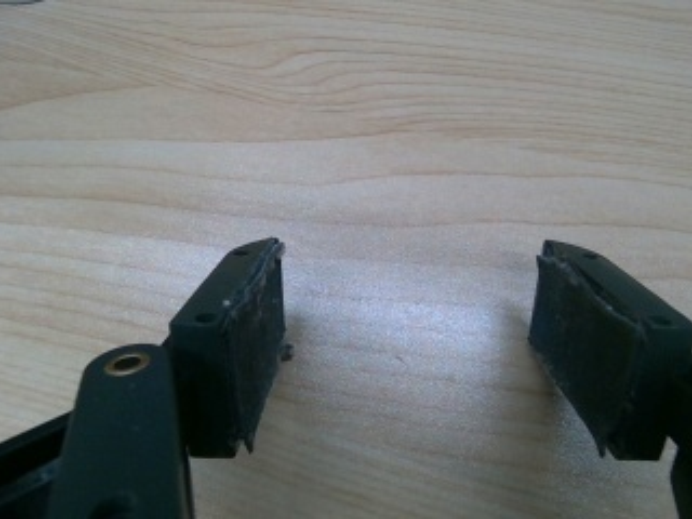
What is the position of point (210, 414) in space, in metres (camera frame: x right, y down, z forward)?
(-0.019, 0.022, 0.068)

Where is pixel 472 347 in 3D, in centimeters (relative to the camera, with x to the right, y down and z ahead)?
(2.9, 2.0, 10.5)

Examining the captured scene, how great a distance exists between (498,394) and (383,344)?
2.7 cm

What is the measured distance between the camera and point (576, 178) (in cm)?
12.6

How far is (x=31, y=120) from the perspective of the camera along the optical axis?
0.473ft

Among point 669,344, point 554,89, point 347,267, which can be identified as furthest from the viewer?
point 554,89

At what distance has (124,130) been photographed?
0.461 feet

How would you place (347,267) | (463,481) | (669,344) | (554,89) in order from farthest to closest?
(554,89) → (347,267) → (463,481) → (669,344)

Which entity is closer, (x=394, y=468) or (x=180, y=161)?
(x=394, y=468)

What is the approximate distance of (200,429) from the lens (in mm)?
69

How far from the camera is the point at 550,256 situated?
8.4 cm

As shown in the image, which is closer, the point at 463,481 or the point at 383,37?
the point at 463,481

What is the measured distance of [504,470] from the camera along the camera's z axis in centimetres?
9.2

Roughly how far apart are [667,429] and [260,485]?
0.072 metres

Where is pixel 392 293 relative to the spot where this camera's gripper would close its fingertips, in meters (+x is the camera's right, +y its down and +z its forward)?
(-0.004, 0.002, 0.000)

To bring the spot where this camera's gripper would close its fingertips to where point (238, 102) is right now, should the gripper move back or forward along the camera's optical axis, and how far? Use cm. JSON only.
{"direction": "forward", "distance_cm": 3.3}

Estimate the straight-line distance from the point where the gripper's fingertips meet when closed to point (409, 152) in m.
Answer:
0.043

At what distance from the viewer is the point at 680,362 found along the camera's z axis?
0.201 feet

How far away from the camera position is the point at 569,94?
0.467 ft

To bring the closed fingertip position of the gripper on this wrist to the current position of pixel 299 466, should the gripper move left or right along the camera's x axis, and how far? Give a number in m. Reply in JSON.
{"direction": "left", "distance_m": 0.024}

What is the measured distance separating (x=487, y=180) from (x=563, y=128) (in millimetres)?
32

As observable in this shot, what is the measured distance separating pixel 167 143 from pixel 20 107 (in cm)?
5.0

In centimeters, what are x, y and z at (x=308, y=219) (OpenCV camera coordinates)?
(-1.0, -1.0, 12.3)

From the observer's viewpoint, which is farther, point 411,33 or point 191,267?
point 411,33

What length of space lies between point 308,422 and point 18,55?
0.154 meters

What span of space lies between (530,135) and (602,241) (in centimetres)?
3.8

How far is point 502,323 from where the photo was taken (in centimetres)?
10.7
